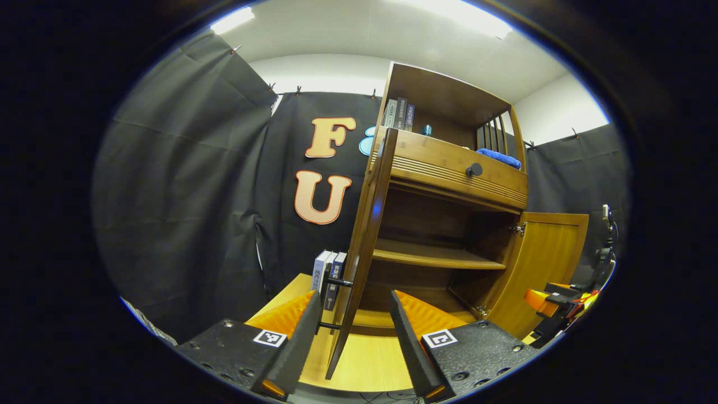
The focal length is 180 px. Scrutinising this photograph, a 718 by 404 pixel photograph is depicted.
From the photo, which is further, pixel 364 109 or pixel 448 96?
pixel 364 109

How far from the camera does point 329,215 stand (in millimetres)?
952

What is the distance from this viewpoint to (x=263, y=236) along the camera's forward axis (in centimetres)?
93.6

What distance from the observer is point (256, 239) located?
92.4 cm

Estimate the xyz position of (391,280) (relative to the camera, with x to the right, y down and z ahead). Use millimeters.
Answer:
(158, 419, 781)

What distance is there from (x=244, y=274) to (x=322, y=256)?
584 millimetres

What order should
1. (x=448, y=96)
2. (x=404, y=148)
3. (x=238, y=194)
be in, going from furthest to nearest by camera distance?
(x=238, y=194) > (x=448, y=96) > (x=404, y=148)

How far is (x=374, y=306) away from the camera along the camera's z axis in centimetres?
61.9

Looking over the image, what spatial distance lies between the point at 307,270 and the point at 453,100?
128.4cm

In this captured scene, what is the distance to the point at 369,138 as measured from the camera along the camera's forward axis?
95.2 cm

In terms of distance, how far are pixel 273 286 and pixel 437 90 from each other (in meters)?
1.525

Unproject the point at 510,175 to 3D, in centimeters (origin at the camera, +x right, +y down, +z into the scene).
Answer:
(47.8, -9.8, 40.7)

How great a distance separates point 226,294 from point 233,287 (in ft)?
0.260

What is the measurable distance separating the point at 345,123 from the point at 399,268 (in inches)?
36.86

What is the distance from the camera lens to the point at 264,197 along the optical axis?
0.935 m

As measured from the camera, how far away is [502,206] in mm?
416

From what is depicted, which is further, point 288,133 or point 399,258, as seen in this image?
point 288,133

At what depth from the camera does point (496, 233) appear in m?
0.529

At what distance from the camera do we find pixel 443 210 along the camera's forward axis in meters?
0.747

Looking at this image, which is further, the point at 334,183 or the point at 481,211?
the point at 334,183

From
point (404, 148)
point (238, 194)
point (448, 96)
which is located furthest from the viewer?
point (238, 194)

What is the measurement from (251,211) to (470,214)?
1169 millimetres

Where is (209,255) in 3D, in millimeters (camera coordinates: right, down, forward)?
(-743, 293, 632)
